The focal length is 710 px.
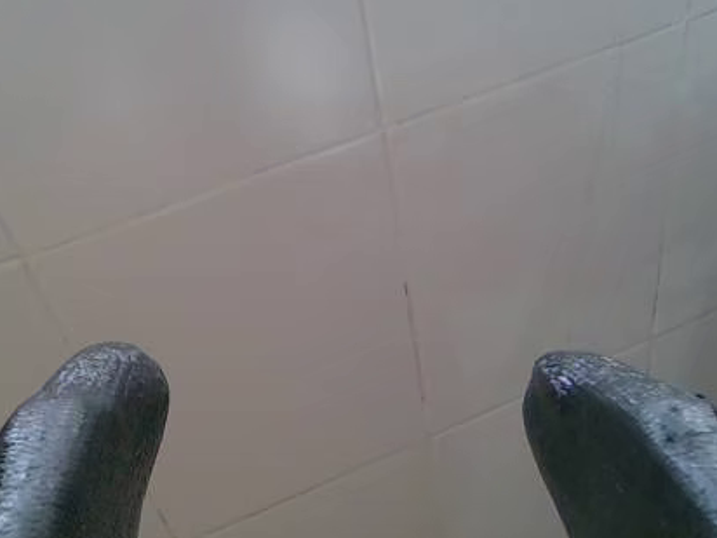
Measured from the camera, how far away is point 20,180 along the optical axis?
31.3 centimetres

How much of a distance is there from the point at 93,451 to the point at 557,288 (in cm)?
45.1

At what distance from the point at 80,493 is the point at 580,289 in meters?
0.472

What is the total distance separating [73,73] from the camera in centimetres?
30.2

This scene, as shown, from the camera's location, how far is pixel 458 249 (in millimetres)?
440

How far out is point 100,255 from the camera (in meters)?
0.346

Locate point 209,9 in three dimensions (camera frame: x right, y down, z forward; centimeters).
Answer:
(-6.6, -11.4, 31.3)

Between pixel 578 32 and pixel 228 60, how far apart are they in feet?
0.643

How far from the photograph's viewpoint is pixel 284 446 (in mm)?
460

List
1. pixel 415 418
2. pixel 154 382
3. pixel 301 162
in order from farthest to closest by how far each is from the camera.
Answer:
pixel 415 418 > pixel 301 162 > pixel 154 382

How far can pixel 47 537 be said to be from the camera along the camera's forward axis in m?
0.058

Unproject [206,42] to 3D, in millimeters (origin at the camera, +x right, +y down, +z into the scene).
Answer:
(-69, -102, 320)

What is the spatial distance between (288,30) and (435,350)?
0.762 ft

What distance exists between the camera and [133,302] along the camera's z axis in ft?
1.200

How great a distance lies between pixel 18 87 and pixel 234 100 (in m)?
0.096

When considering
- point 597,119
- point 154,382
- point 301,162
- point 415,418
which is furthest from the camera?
point 415,418

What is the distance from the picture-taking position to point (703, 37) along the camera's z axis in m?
0.440

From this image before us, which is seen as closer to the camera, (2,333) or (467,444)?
(2,333)

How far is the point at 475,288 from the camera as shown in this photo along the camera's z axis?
461 mm

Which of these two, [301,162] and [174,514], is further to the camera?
[174,514]

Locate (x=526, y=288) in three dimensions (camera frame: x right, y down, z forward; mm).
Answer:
(110, 13, 479)

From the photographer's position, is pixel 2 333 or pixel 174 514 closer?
pixel 2 333

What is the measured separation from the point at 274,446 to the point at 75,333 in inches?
6.17
